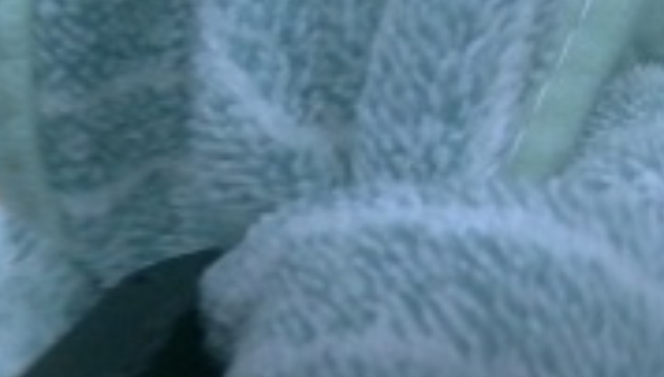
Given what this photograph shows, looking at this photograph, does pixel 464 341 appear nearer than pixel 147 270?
Yes

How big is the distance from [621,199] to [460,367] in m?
0.023

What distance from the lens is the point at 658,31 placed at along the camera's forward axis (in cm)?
8.5

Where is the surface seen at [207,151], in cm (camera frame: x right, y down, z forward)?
(-1.3, -0.4, 9.1)

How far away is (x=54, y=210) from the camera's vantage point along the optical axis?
92 mm

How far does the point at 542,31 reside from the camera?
7.8 cm

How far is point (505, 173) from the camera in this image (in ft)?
0.250

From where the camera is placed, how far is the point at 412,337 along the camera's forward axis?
0.063 m

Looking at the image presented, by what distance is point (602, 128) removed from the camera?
0.262ft

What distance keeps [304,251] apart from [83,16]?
3.4 cm

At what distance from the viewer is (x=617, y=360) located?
0.203 ft

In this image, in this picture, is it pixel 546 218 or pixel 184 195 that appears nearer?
pixel 546 218

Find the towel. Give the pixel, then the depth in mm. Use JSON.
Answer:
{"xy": [475, 367], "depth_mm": 61}

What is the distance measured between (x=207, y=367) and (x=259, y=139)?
0.024m

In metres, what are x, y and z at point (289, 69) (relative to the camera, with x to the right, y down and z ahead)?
(-0.004, -0.012, 0.088)

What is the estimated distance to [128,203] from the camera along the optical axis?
3.70 inches
